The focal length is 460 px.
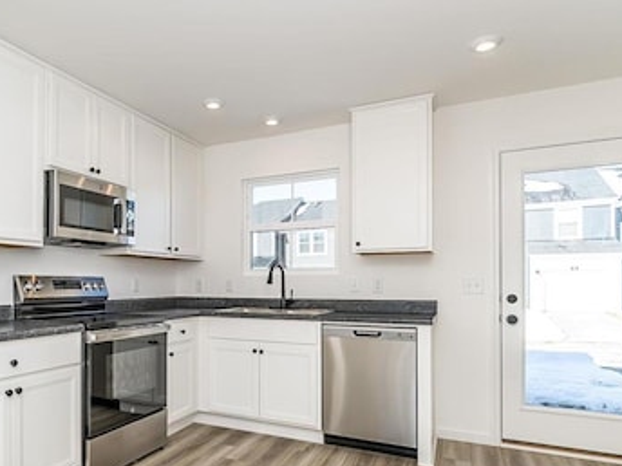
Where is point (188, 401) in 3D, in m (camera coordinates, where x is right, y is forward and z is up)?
(-0.96, 3.31, -1.31)

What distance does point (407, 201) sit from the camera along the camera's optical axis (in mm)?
3553

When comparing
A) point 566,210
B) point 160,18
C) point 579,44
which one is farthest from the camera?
point 566,210

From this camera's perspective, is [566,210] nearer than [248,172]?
Yes

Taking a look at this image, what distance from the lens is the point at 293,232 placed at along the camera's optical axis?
422cm

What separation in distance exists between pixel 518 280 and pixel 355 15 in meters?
2.20

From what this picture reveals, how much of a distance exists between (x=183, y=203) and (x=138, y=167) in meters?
0.69

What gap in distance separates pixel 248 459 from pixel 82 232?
1.84 metres

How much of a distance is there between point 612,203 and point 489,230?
0.71m

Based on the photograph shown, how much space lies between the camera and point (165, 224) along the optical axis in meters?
3.74

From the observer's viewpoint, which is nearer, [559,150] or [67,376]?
[67,376]

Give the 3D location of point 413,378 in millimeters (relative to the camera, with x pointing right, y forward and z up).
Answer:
(614, 3074, -952)

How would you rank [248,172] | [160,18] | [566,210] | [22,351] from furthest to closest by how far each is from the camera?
1. [248,172]
2. [566,210]
3. [160,18]
4. [22,351]

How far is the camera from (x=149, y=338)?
283 centimetres

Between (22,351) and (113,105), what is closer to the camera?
(22,351)

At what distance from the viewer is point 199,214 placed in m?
4.35

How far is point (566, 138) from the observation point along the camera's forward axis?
3.66 metres

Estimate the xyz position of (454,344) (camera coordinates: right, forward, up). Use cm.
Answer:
(102, 368, -86)

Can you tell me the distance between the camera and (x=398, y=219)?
3.56 m

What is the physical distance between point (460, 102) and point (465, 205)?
76 cm

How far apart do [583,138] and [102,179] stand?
10.7 ft

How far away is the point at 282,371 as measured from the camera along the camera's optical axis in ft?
10.9

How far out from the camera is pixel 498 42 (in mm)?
2912
